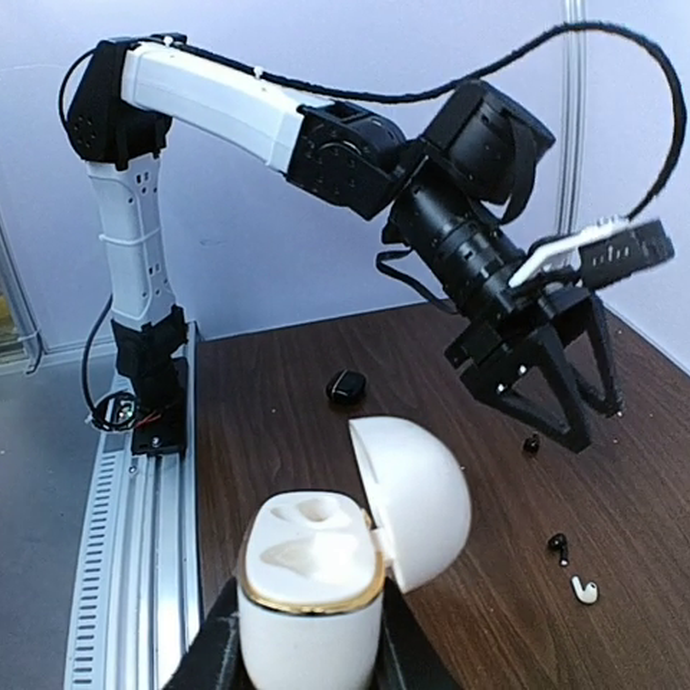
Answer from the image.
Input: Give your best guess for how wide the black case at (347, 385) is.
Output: 2.0 in.
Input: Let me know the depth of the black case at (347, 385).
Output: 24.1 in.
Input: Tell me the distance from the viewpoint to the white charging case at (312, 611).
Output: 2.5 in.
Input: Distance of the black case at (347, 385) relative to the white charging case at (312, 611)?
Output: 21.7 in.
